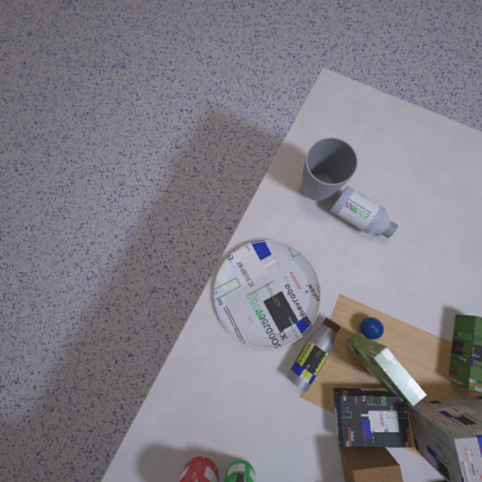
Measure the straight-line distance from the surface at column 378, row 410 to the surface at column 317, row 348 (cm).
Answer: 13.6
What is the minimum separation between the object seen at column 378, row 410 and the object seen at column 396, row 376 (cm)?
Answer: 1.7
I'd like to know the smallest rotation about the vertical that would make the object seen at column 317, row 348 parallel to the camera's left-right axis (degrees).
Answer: 56
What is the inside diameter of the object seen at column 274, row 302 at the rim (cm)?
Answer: 19.9
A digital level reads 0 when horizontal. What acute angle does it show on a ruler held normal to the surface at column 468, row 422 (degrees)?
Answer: 0
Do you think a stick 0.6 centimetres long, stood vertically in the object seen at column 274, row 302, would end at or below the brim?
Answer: Yes.
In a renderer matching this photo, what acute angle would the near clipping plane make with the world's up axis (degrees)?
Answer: 80
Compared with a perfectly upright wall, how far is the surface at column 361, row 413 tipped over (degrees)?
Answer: 90
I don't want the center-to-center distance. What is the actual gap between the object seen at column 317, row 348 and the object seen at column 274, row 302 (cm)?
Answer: 0.8
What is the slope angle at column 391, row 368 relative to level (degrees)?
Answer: 0
